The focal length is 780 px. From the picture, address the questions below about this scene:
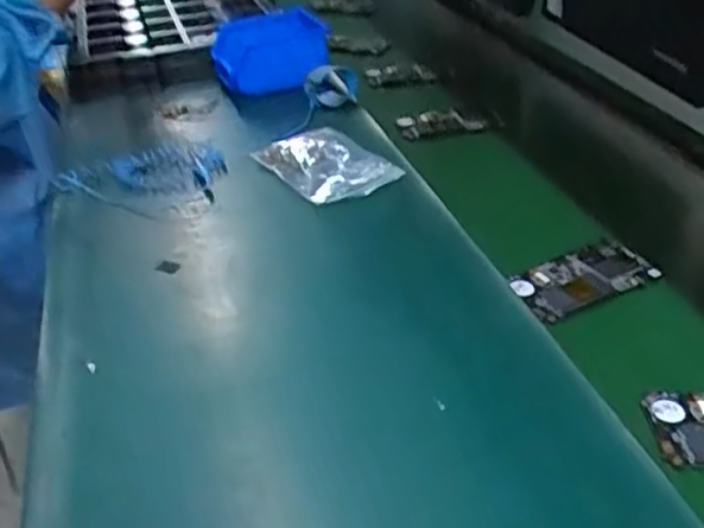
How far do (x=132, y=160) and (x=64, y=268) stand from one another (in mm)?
181

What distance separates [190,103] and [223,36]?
0.096 m

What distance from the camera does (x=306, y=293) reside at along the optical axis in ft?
2.104

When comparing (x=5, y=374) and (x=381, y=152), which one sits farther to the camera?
(x=5, y=374)

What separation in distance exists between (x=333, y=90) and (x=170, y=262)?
347 millimetres

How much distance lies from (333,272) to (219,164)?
0.260 metres

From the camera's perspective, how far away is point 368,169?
2.549 feet

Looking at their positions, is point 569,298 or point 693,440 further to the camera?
point 569,298

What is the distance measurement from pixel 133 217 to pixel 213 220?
86 mm

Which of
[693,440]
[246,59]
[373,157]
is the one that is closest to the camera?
[693,440]

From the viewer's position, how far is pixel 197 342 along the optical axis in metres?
0.607

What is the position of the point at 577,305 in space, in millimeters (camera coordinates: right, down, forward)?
(177, 33, 613)

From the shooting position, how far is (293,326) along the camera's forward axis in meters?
0.619

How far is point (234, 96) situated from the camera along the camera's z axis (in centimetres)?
93.2

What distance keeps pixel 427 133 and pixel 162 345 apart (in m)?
0.422

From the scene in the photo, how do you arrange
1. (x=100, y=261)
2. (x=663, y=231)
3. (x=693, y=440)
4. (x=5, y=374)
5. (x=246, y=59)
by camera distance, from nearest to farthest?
(x=693, y=440) → (x=100, y=261) → (x=663, y=231) → (x=246, y=59) → (x=5, y=374)

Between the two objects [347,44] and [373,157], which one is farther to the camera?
[347,44]

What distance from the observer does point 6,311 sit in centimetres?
110.7

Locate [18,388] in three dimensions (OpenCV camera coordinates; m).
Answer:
(-0.484, 0.181, 1.137)

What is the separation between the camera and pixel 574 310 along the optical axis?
1.995 feet

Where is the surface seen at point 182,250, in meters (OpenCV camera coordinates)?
(-0.152, -0.012, 0.701)

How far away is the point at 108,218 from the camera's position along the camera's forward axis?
0.761 m

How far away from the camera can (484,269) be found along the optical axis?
621 mm
